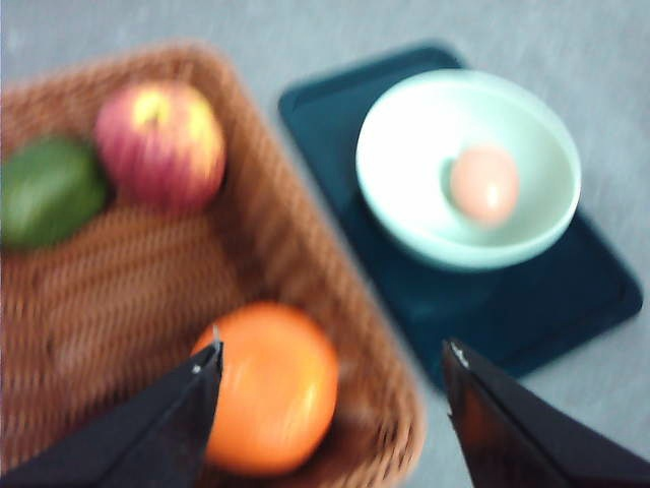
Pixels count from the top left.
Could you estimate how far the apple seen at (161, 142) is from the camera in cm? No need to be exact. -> 25 cm
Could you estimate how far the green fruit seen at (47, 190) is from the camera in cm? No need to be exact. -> 26 cm
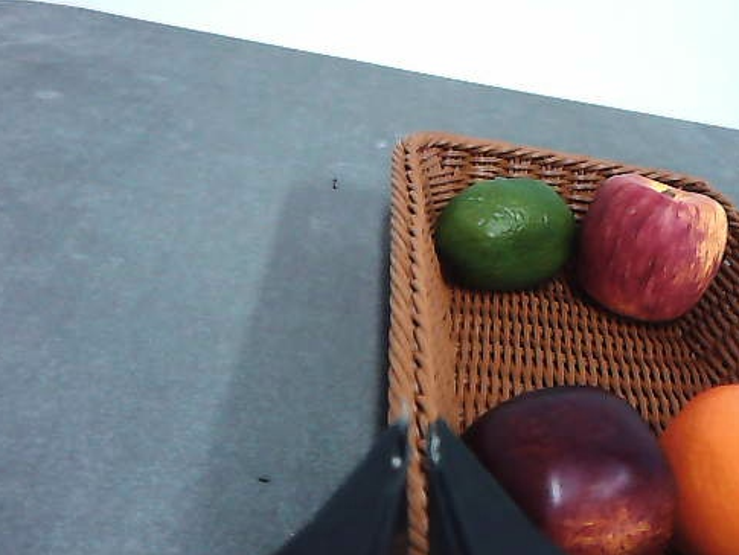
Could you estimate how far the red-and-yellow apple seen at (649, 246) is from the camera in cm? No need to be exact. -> 32 cm
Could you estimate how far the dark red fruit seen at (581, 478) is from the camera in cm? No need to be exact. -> 19 cm
